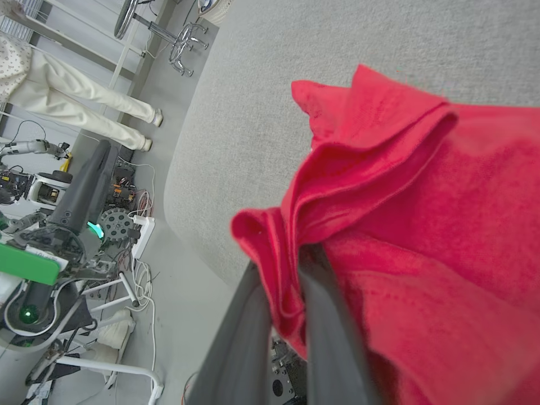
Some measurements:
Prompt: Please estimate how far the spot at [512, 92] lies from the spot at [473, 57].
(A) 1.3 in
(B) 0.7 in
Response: A

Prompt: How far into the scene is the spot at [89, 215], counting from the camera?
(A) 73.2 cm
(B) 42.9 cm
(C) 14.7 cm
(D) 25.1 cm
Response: D

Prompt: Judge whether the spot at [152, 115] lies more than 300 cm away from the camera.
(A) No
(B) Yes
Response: A

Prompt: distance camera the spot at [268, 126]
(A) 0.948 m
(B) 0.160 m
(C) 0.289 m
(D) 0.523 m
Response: C

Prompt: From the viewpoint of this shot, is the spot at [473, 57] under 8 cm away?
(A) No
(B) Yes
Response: A

